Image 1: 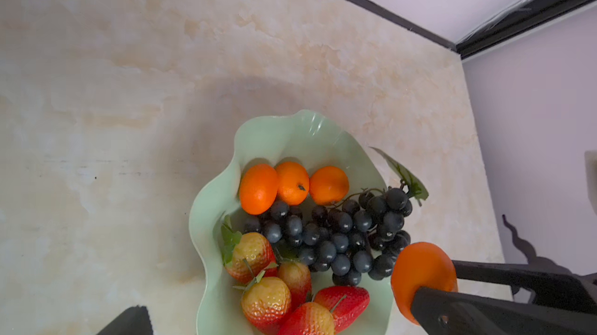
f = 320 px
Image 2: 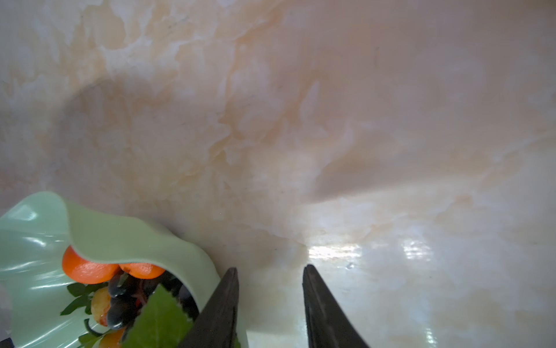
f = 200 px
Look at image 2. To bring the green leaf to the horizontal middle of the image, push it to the right.
